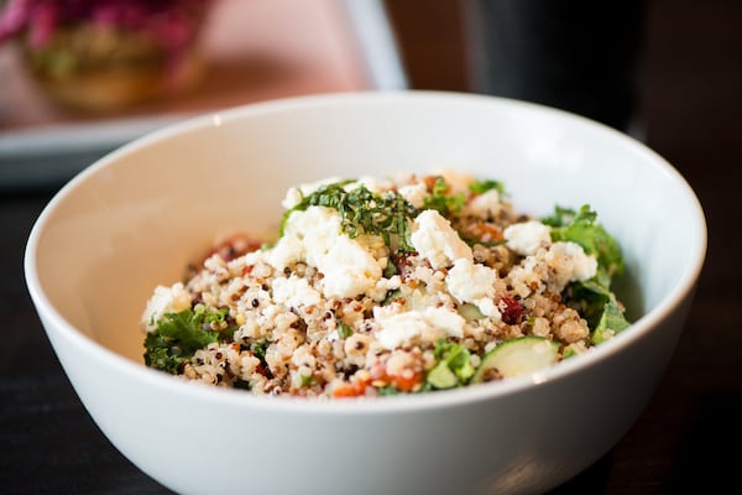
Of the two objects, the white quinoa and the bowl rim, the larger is the bowl rim.
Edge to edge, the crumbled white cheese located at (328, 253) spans 2.2 centimetres.
